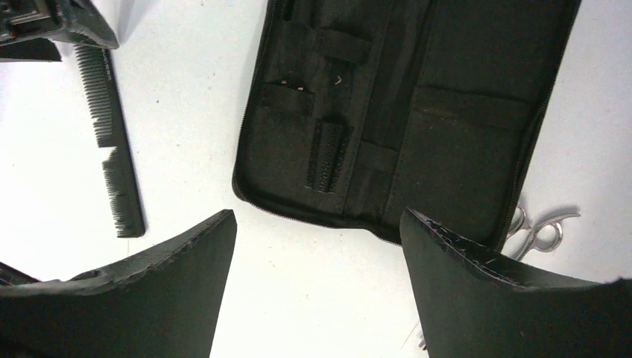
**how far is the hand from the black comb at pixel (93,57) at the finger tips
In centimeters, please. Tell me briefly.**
Around 25 cm to the black comb at pixel (93,57).

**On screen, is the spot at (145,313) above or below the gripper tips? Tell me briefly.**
The spot at (145,313) appears below the gripper tips in the image.

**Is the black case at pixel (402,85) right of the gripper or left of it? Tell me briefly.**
Right, that's it.

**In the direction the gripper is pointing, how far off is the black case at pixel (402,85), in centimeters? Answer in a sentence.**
It's 13 cm.

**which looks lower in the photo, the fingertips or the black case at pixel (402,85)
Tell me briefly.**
The fingertips are lower in the photo.

